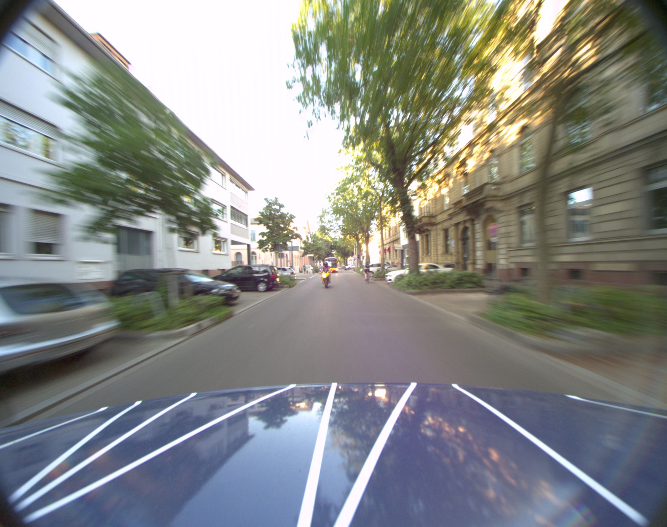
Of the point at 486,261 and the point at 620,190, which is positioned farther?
the point at 486,261

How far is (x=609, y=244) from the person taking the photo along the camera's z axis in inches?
322

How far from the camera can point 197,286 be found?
845 cm

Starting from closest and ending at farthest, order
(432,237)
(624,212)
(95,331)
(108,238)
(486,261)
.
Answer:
(95,331), (108,238), (624,212), (486,261), (432,237)

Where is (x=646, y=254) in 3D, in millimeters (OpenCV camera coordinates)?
(9680, -346, 7284)

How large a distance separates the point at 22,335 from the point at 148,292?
5.86 metres

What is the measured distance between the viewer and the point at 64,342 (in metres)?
3.33

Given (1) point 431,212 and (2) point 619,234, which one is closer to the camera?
(2) point 619,234

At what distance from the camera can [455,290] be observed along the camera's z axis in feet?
35.9

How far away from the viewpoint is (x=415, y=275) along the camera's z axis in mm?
11636

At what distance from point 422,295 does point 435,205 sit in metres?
15.3

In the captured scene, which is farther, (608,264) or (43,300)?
(608,264)

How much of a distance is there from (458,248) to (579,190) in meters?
9.40

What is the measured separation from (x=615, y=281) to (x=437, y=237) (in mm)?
14823

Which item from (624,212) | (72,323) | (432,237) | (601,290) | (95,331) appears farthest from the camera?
(432,237)

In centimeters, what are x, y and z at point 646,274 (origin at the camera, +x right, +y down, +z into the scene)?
(966, 27, 727)

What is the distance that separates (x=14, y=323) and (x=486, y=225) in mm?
18819

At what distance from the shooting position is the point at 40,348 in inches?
122

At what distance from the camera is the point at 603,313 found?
4.51m

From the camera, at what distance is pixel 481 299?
9.29 meters

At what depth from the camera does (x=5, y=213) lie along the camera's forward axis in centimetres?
731

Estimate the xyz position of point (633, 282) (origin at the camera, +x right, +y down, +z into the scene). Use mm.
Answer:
(9678, 527, 7578)

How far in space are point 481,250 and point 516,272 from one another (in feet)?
10.4
